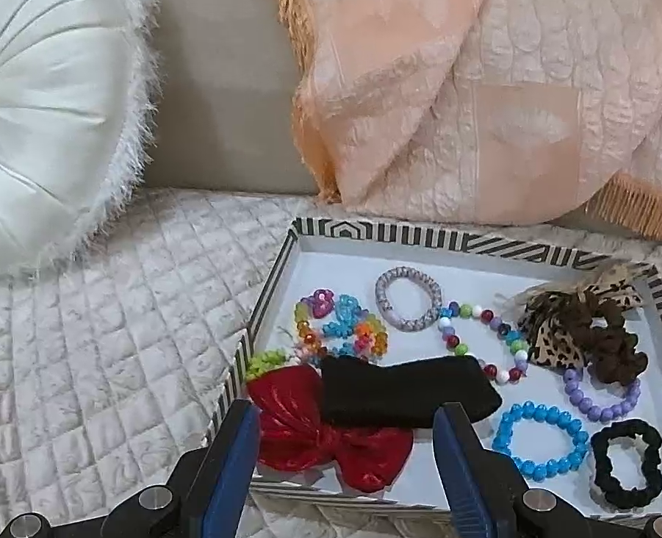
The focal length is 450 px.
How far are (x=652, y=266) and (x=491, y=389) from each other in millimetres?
212

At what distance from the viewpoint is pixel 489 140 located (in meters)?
0.393

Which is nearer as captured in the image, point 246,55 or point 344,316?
point 344,316

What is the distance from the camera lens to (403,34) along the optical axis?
346 millimetres

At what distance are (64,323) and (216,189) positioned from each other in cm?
25.5

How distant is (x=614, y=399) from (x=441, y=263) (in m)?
0.184

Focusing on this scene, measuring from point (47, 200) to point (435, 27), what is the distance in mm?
382

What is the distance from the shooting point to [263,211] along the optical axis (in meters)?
0.486

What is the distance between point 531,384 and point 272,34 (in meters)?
0.401

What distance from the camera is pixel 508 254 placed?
1.192ft

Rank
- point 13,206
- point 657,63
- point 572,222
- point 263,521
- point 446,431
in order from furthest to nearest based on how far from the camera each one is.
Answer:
point 572,222 > point 13,206 > point 657,63 > point 263,521 > point 446,431

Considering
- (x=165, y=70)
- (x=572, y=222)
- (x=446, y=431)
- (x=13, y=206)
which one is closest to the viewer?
(x=446, y=431)

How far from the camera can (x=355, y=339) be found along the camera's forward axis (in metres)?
0.330

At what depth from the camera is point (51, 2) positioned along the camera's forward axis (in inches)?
12.84

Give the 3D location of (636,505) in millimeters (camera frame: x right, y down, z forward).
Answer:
(194, 145, 210)

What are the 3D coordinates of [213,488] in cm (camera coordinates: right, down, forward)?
(-2.3, 4.2, 7.8)

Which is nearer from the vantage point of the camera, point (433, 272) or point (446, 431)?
point (446, 431)

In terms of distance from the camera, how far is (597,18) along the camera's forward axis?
313 mm

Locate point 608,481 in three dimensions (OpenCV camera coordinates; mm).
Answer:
(172, 127, 218)

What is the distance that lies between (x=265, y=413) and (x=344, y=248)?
174mm

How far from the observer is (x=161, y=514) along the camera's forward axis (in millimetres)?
69

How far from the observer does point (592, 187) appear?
1.211ft
